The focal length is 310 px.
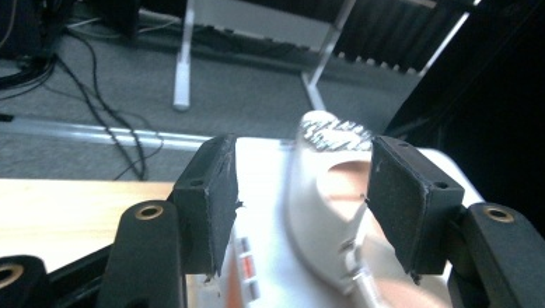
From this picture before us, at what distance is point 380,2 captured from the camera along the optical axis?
1.809 m

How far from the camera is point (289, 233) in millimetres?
193

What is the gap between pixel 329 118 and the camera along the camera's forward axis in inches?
9.19

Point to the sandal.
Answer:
[329, 192]

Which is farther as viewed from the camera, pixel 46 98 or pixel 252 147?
pixel 46 98

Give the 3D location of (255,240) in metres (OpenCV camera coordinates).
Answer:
(-0.010, 0.051, 0.182)

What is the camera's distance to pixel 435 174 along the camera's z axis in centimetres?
7.6

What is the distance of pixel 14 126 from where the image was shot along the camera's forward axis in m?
1.061

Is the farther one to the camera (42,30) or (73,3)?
(73,3)

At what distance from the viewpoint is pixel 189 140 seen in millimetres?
1265

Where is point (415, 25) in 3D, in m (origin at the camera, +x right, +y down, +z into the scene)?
(0.930, -0.834, 1.945)

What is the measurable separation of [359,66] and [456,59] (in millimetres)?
1121

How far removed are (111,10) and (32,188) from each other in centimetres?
147.6

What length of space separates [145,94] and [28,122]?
17.34 inches

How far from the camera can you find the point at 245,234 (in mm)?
183

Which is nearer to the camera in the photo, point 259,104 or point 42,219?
point 42,219

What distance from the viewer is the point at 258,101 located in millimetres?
1610
